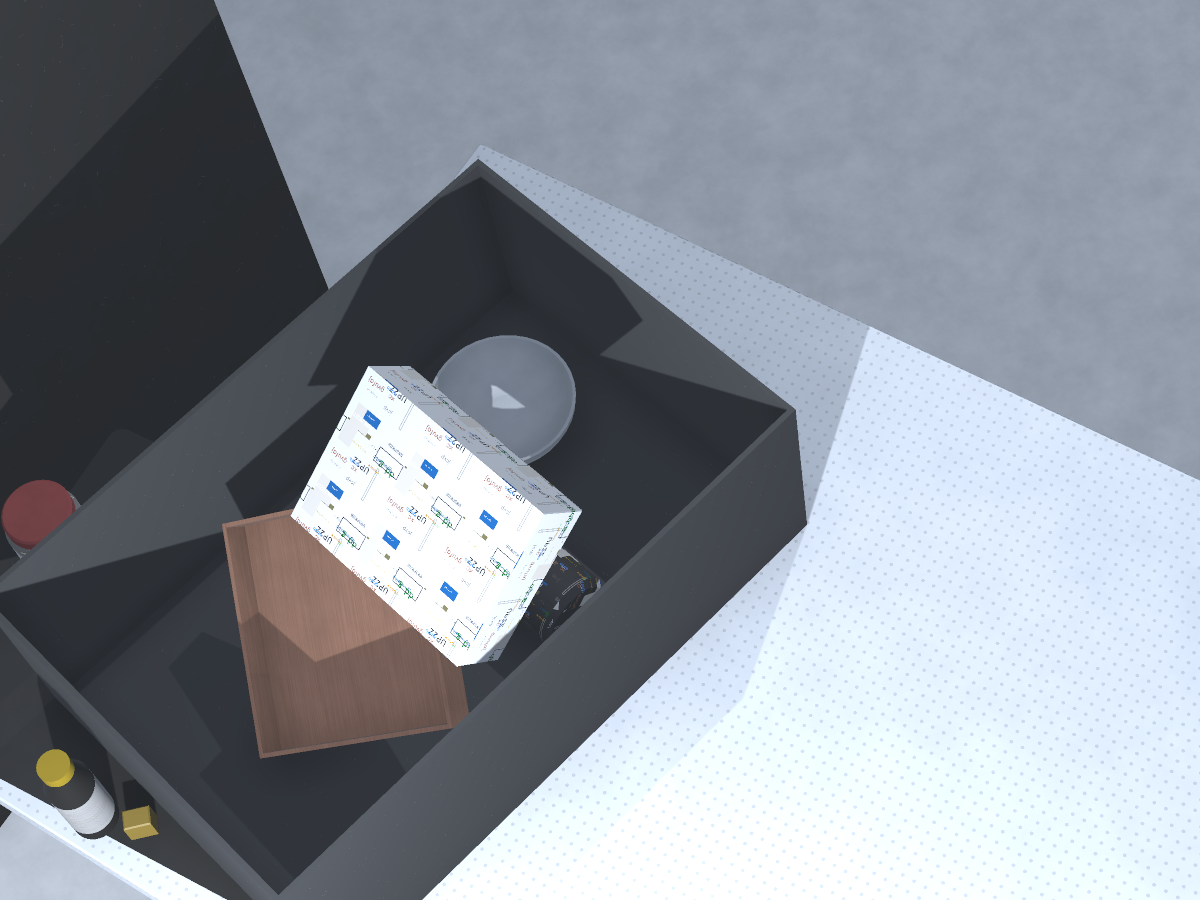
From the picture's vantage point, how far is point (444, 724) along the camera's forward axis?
2.181 meters

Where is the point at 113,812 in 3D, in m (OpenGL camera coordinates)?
(-0.439, -0.327, -2.274)

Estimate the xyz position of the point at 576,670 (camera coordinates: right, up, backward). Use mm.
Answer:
(-20, -189, -2155)

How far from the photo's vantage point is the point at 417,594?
2.115 m

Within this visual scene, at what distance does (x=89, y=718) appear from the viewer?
2167 millimetres

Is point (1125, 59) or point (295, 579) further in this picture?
point (1125, 59)

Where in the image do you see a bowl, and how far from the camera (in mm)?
(512, 391), 2446 mm

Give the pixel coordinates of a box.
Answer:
(434, 514)

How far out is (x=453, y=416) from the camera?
6.995 ft

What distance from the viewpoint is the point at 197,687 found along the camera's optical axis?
7.673 feet

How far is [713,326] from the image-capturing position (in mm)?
2464

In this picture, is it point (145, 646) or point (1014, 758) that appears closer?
point (1014, 758)

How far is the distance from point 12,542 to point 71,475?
1.984 feet

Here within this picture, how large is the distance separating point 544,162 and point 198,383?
0.678 metres

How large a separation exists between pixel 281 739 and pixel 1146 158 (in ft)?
5.320

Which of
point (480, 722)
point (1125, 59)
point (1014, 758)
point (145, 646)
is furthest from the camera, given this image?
point (1125, 59)

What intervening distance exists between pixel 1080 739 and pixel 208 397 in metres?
0.827

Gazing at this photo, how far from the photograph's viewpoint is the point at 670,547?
2.141 m

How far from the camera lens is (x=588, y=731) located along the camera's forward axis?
7.423ft
